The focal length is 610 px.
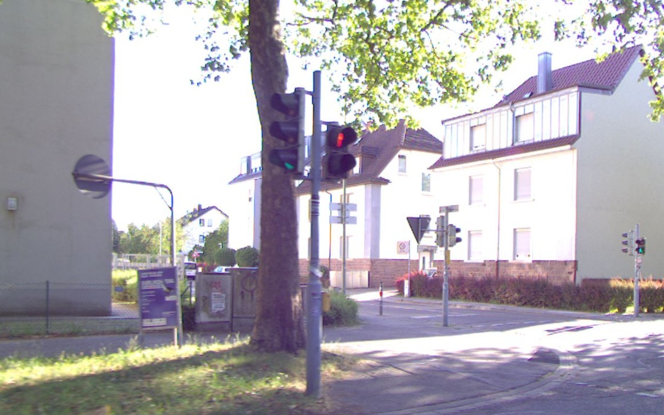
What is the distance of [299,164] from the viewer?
6.44 metres

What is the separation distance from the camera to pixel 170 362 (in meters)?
7.31

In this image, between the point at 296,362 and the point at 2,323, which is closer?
the point at 296,362

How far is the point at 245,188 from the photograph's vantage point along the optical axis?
2501 inches

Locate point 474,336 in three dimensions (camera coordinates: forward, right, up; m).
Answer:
(13.62, 3.24, -2.81)

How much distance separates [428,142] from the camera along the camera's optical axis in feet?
151

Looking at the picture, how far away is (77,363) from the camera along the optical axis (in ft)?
23.5

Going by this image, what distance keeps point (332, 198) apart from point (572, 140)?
15018 mm

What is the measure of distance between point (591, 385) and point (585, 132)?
24246 mm

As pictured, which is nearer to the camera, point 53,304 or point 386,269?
point 53,304

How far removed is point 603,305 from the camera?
76.7 ft

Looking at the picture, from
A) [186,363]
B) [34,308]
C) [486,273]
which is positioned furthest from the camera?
[486,273]

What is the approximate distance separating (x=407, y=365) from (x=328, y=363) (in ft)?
3.91

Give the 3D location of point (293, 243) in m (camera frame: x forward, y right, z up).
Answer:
(8.72, -0.55, -0.51)

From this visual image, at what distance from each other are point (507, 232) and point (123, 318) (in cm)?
2239

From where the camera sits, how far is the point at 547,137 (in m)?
30.2

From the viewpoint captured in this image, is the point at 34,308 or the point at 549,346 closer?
the point at 549,346

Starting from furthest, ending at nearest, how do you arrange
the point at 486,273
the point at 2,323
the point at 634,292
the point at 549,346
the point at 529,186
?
the point at 529,186 > the point at 486,273 > the point at 634,292 > the point at 2,323 > the point at 549,346

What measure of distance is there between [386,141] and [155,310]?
37.4 meters

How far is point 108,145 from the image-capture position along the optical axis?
17.0 metres

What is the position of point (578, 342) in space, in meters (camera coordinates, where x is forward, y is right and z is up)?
(12.72, 5.28, -2.78)

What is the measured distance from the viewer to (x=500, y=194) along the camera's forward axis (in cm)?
3246

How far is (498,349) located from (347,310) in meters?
6.18
